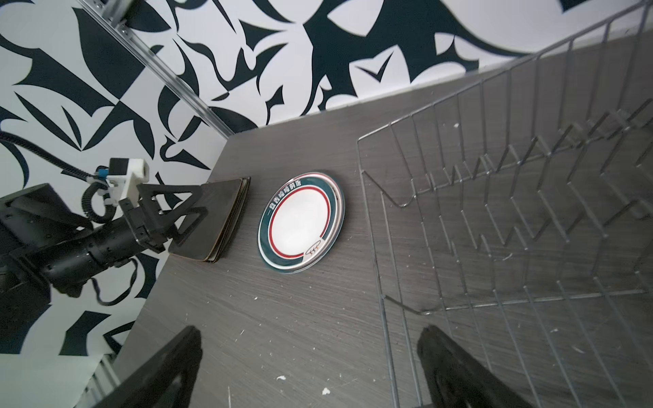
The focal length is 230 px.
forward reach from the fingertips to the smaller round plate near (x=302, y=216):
33.7 cm
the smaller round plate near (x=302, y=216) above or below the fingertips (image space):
Above
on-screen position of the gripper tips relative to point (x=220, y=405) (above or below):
Above
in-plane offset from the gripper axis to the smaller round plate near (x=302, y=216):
Left: 1.4 cm, then down: 13.3 cm
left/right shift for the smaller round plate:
Left: 1.4 cm
